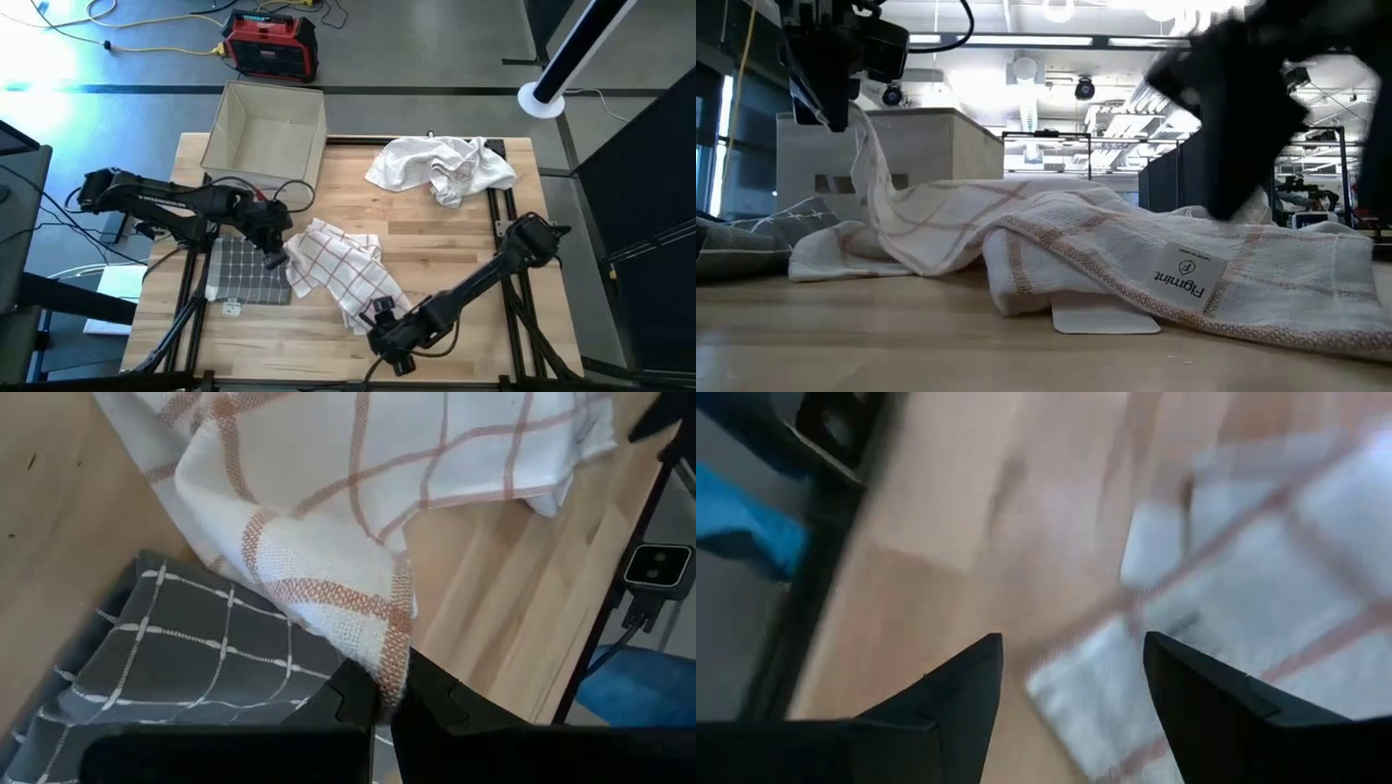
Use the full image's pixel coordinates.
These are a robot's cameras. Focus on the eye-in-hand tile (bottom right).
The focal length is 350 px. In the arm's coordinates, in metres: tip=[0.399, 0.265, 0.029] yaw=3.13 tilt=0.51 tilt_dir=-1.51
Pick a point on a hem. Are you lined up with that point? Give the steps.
Hem: pixel (1098, 668)
Spot straight below the gripper: (1072, 646)
Offset right in the picture: about 0.011 m
Offset up in the picture: about -0.008 m
Picture right, in the arm's axes = (cos(yaw), sin(yaw)) = (cos(3.13), sin(3.13)) = (-1.000, 0.012)
Picture up, in the arm's axes = (-sin(yaw), cos(yaw)) = (-0.012, -1.000)
Move = offset right * picture right + offset up * picture up = 0.011 * (-1.000, 0.012) + (-0.008) * (-0.012, -1.000) = (-0.011, 0.008) m
Target = tip + move = (0.399, 0.265) + (-0.011, 0.008) = (0.388, 0.273) m
Distance to move = sqrt((-0.011)^2 + 0.008^2) = 0.014 m
Lined up (within 0.02 m)? 0.014 < 0.02, so yes
